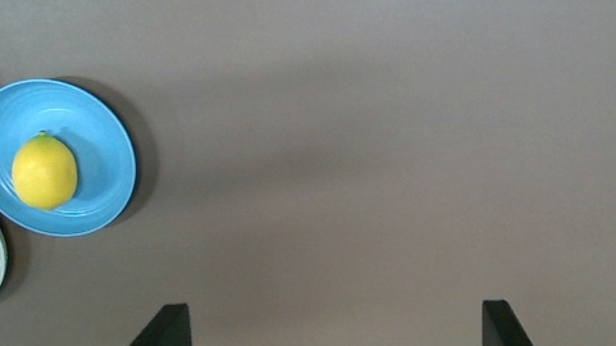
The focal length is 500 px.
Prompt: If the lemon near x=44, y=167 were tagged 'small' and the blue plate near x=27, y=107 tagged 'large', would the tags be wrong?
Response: No.

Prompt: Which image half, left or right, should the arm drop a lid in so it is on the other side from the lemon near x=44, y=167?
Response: Right.

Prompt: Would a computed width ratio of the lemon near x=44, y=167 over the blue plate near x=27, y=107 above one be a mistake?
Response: Yes.

